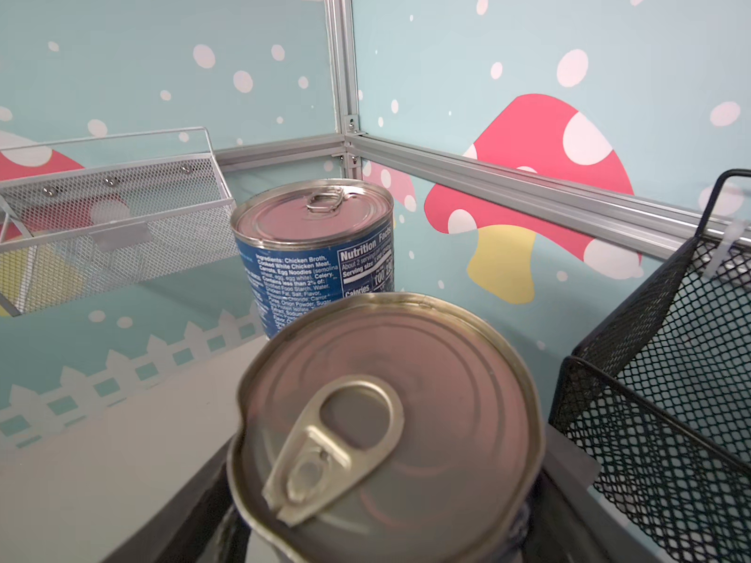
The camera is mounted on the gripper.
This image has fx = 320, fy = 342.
**How far back from the lens is the silver pull-tab lid at column 320, row 466?**
As far as I can tell, the silver pull-tab lid at column 320, row 466 is 6.2 cm from the camera.

**Could you tell me the width of the silver pull-tab lid at column 320, row 466?**
The real width of the silver pull-tab lid at column 320, row 466 is roughly 1.7 cm.

**Camera distance of the dark can at column 386, row 452?**
The photo places the dark can at column 386, row 452 at a depth of 6.3 cm.

**I'd like the distance from the camera to the navy can at column 314, row 231.**
The navy can at column 314, row 231 appears at a camera distance of 14.5 cm.

